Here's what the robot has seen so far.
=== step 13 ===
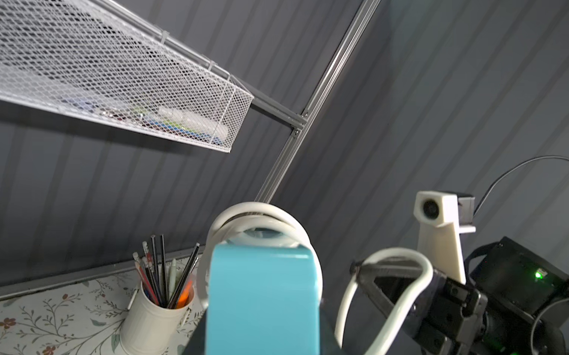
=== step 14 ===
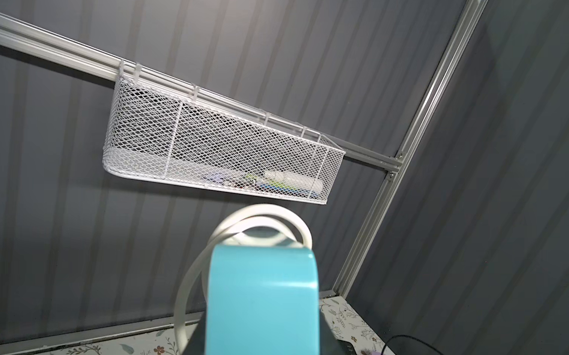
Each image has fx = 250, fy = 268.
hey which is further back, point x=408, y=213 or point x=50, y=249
Point x=408, y=213 is farther.
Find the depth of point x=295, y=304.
Approximately 0.070 metres.
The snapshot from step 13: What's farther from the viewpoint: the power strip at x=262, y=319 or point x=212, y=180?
Point x=212, y=180 is deeper.
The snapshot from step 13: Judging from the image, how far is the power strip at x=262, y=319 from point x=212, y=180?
0.621 metres or so.
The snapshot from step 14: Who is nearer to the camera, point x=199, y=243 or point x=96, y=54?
That's point x=96, y=54.
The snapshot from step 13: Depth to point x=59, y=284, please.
About 0.430 metres.
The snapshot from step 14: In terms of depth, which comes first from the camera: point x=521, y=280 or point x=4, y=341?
That's point x=4, y=341.
